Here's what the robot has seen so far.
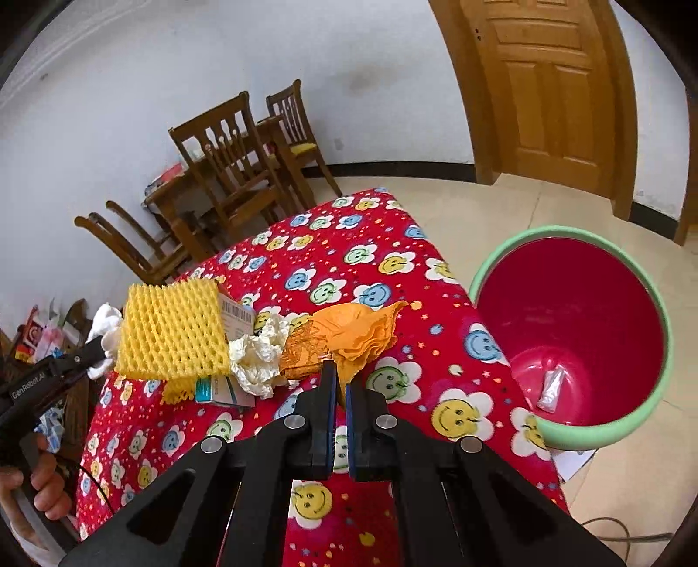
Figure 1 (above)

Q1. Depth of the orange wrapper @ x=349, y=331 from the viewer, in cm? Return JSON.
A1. {"result_cm": 12.6}

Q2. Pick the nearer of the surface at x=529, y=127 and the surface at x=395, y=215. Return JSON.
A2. {"result": "surface at x=395, y=215"}

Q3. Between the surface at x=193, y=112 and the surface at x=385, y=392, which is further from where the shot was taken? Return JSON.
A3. {"result": "surface at x=193, y=112"}

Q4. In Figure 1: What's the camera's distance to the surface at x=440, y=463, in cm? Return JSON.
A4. {"result_cm": 6.2}

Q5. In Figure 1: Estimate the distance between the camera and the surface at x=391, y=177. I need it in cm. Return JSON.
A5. {"result_cm": 182.0}

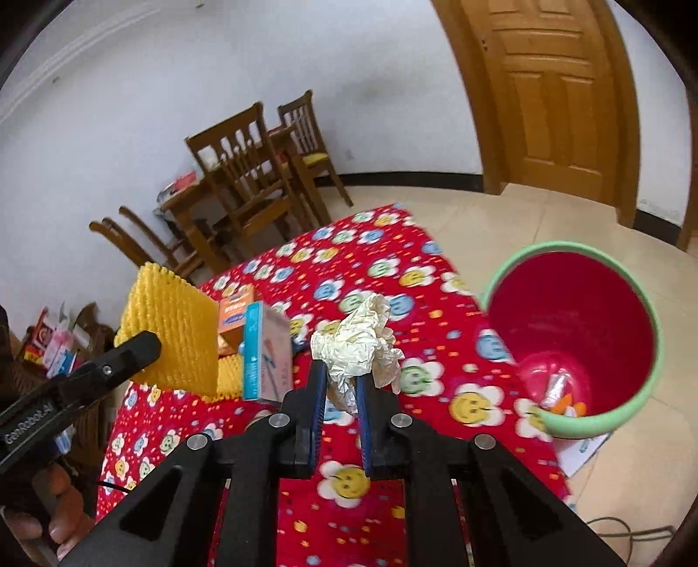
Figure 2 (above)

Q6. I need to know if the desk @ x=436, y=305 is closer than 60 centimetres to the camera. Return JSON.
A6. {"result": true}

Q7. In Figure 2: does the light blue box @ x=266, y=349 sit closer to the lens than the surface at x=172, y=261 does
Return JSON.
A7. {"result": true}

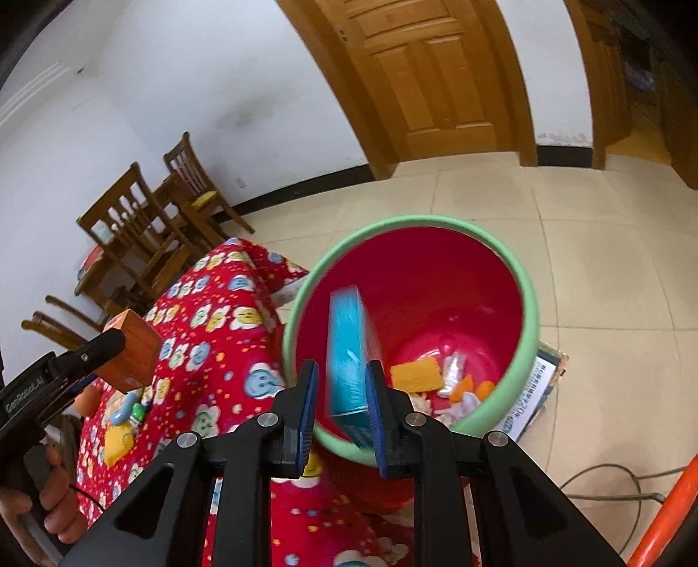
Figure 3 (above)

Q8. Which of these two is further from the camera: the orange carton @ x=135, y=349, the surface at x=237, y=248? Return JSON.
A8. {"result": "surface at x=237, y=248"}

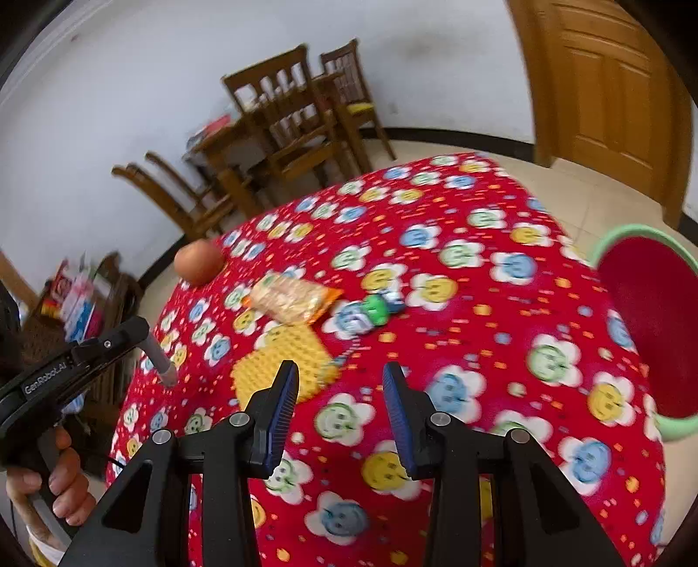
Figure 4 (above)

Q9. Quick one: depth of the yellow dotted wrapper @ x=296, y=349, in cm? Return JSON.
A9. {"result_cm": 20.0}

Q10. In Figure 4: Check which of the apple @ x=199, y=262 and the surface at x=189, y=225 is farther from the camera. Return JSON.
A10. {"result": "surface at x=189, y=225"}

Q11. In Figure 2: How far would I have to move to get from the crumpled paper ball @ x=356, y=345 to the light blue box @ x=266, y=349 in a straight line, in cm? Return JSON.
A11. {"result_cm": 12.6}

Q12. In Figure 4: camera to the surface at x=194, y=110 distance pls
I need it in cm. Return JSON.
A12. {"result_cm": 160.3}

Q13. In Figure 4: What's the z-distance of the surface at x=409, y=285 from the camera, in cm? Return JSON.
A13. {"result_cm": 21.8}

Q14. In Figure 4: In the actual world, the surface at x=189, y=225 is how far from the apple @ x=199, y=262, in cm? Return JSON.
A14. {"result_cm": 102.9}

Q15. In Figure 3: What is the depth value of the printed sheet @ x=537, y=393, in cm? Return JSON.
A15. {"result_cm": 30.9}

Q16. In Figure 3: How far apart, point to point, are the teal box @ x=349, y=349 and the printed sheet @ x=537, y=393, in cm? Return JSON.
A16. {"result_cm": 35.8}

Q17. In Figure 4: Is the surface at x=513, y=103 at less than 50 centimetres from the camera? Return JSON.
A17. {"result": false}

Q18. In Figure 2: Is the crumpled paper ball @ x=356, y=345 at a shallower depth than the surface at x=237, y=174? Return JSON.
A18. {"result": true}

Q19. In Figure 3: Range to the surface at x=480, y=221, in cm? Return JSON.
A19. {"result_cm": 98.2}

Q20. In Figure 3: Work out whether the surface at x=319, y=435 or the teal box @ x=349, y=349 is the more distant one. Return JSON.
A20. {"result": "surface at x=319, y=435"}

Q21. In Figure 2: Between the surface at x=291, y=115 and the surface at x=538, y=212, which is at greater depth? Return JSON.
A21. {"result": "surface at x=291, y=115"}

